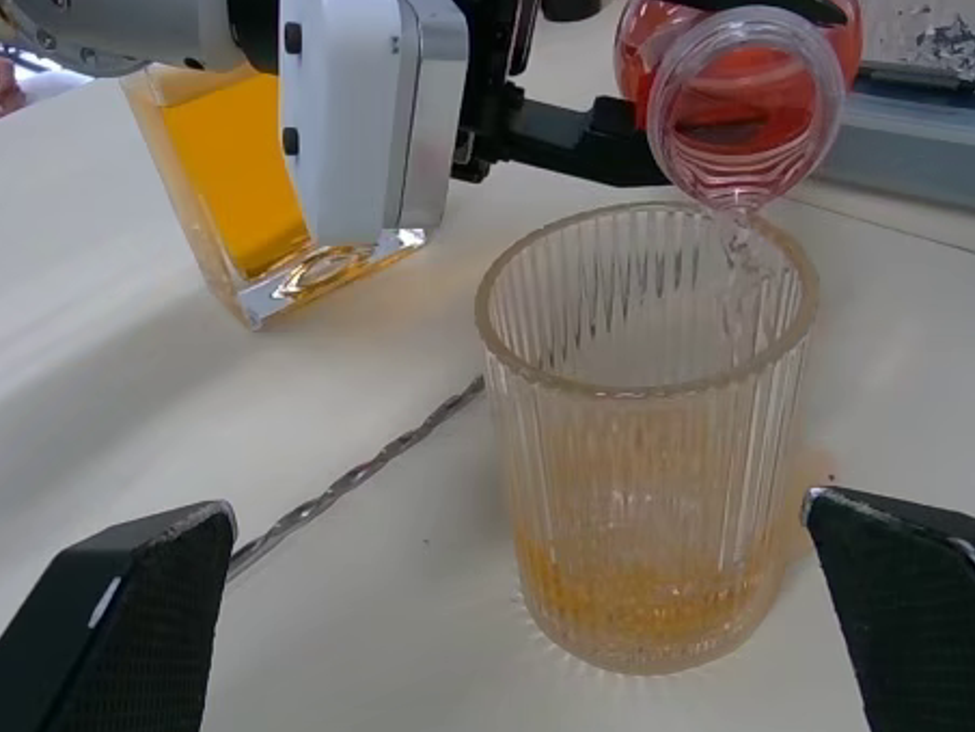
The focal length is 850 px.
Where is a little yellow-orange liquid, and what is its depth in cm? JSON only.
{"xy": [635, 588], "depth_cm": 19.2}
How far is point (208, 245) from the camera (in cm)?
33.3
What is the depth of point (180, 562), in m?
0.09
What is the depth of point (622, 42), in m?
0.22
